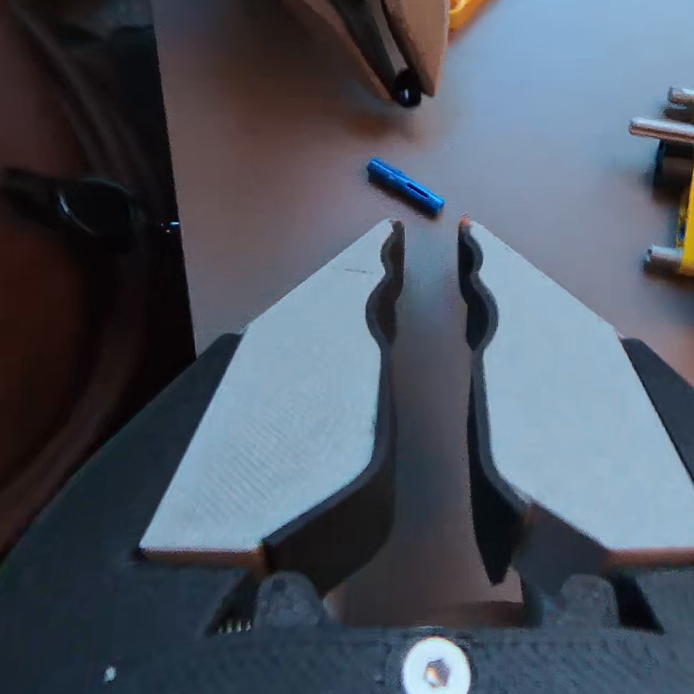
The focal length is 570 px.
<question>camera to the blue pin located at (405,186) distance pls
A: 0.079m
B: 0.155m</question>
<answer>B</answer>
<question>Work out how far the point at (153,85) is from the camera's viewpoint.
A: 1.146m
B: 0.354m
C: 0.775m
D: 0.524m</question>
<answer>B</answer>
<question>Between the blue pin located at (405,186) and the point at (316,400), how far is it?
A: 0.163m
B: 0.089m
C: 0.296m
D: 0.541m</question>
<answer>B</answer>
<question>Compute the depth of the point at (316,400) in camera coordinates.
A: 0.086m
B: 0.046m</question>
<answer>A</answer>
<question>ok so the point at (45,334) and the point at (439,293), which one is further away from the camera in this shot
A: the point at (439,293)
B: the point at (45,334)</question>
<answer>B</answer>
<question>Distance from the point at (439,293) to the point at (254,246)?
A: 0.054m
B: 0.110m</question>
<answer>A</answer>
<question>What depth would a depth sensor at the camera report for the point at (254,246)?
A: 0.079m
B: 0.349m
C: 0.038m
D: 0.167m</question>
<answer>D</answer>
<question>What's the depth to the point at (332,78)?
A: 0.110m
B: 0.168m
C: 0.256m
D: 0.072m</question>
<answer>B</answer>
